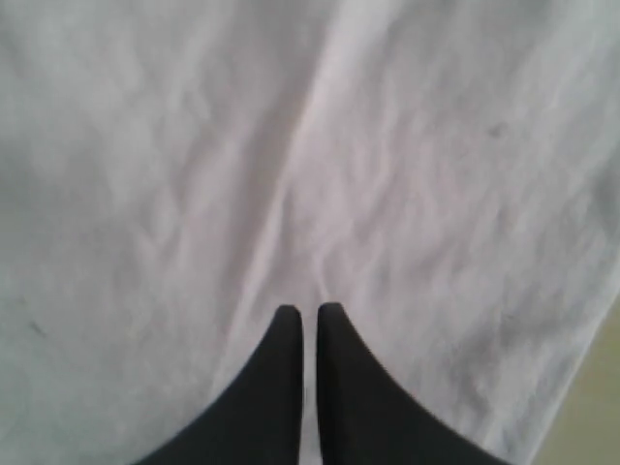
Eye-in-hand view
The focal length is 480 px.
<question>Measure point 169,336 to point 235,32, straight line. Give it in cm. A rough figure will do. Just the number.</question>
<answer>11</answer>
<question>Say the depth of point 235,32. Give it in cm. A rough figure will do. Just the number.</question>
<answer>14</answer>
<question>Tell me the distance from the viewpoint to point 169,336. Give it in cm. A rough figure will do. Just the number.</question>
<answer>17</answer>
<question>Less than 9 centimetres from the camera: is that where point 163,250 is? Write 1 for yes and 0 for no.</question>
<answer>0</answer>
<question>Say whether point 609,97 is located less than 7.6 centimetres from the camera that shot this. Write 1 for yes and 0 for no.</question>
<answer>0</answer>
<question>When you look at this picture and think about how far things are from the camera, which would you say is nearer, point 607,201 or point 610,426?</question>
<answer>point 607,201</answer>
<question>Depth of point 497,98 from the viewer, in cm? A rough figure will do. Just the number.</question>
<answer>14</answer>
